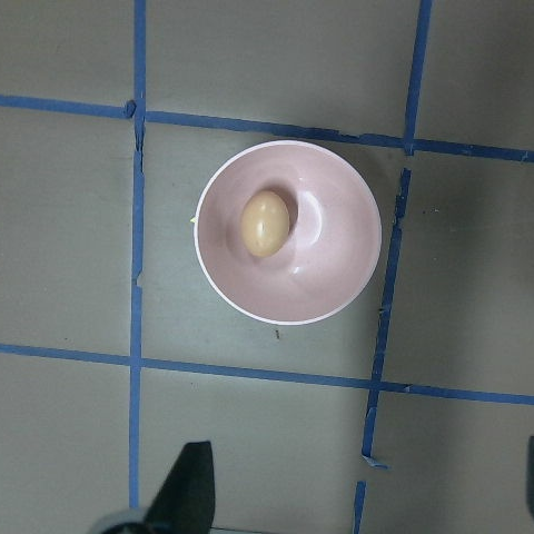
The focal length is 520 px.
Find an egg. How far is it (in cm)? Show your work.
Position in the image: (265, 223)
Edge pixels: (264, 190), (264, 257)
Size in the image = 257 - 190 = 67 px
Physical size ≈ 5.8 cm
Distance from the camera = focal length * physical size / size in the image = 520 * 5.8 / 67 = 45.0 cm
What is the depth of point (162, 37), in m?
0.437
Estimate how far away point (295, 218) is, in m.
0.462
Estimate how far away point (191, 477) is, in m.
0.126
